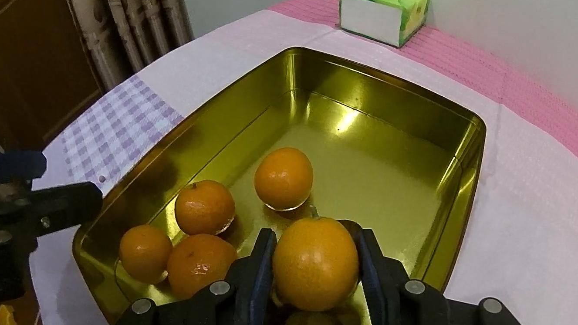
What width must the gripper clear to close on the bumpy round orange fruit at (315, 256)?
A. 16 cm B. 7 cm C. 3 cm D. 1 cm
C
